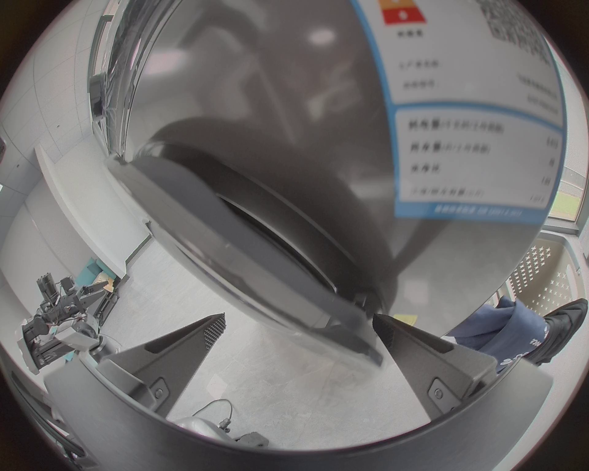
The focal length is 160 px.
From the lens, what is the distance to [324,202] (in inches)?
2.63

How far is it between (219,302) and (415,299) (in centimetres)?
100.2

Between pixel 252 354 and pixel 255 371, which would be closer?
pixel 255 371

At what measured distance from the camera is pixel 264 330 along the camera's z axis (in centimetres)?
64.6

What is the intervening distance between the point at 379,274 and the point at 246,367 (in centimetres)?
74.3

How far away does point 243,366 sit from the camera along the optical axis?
1.775 ft

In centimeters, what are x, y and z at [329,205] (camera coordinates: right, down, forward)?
(1.5, -1.3, 6.7)

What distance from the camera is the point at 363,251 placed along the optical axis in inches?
2.98

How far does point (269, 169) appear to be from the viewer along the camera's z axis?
6.8 cm

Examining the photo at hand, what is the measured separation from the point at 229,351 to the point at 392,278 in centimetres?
82.6

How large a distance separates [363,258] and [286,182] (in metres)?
0.054

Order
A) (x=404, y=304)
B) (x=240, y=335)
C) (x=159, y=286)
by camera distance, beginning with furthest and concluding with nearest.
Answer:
(x=159, y=286)
(x=240, y=335)
(x=404, y=304)

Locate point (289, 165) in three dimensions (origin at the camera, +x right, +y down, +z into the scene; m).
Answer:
(-0.002, -0.028, 0.062)

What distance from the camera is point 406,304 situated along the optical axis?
3.64 inches

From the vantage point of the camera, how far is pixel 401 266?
0.232 ft

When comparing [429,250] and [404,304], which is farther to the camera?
[404,304]

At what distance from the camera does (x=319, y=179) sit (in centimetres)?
6.0

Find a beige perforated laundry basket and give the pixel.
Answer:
(545, 279)
